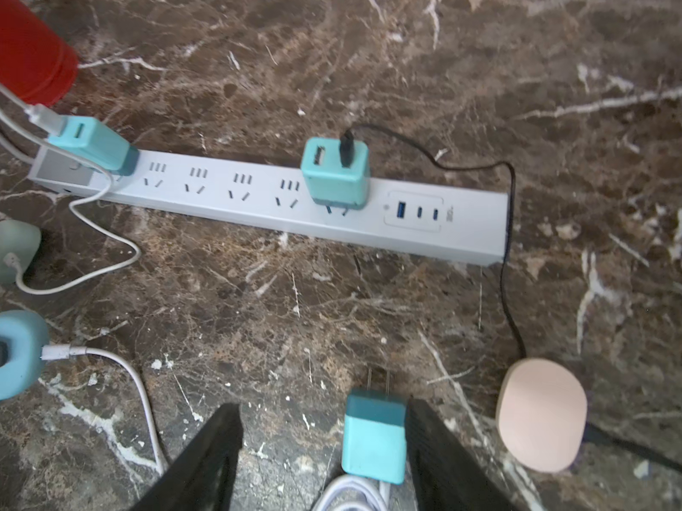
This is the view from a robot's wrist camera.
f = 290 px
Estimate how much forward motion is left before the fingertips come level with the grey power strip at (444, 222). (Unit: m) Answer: 0.128
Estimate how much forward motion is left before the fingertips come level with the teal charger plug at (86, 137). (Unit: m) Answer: 0.168
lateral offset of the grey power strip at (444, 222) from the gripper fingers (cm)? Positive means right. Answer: 8.4
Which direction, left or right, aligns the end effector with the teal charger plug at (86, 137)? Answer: left
